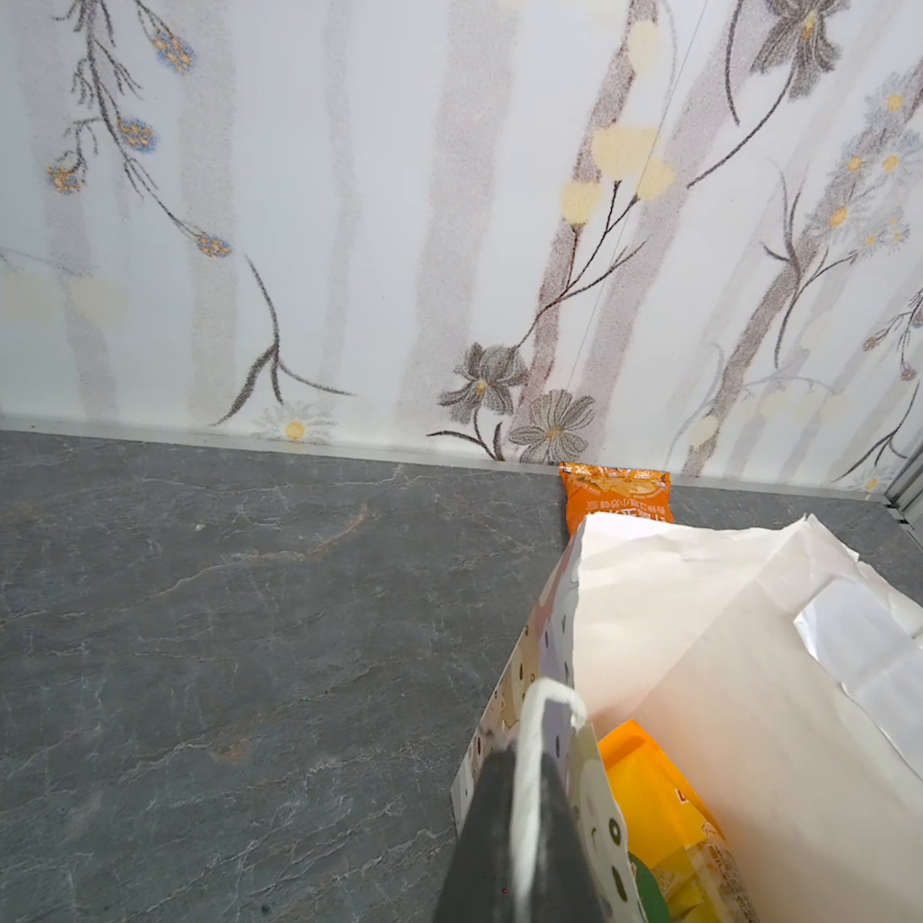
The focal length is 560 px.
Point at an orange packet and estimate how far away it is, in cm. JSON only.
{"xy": [620, 491], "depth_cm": 61.4}
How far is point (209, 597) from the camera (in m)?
0.427
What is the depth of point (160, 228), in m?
0.450
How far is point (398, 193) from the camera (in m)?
0.476
